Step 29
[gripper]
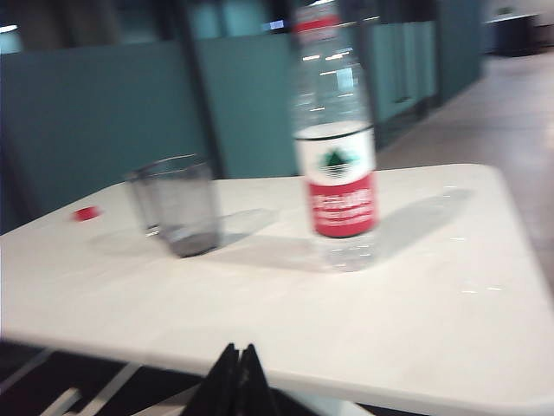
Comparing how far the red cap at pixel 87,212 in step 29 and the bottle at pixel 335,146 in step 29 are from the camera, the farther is the red cap.
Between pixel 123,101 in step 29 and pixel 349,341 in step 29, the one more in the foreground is pixel 349,341 in step 29.
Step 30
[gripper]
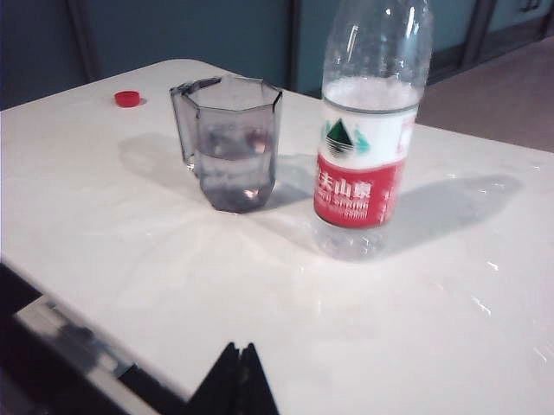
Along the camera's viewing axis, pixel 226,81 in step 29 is 231 cm out.
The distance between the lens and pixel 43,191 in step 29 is 151 cm.
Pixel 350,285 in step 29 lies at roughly 35 cm from the camera.
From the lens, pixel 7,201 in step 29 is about 141 cm away.
